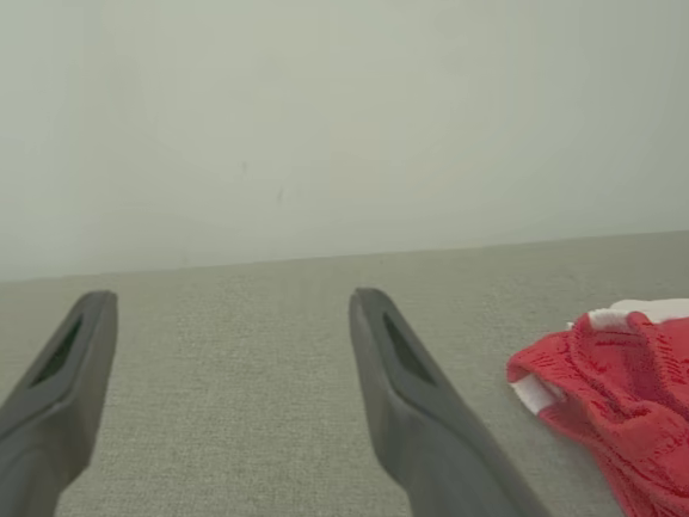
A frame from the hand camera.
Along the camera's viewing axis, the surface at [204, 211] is 61.7 cm out.
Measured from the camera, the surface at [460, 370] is 33.2 cm away.
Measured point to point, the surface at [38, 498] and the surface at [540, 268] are 40.9 cm apart.
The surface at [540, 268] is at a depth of 43.8 cm.
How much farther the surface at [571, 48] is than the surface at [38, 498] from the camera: 48.2 cm.
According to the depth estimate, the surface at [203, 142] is 58.0 cm from the camera.
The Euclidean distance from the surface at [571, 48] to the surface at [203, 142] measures 35.2 cm.
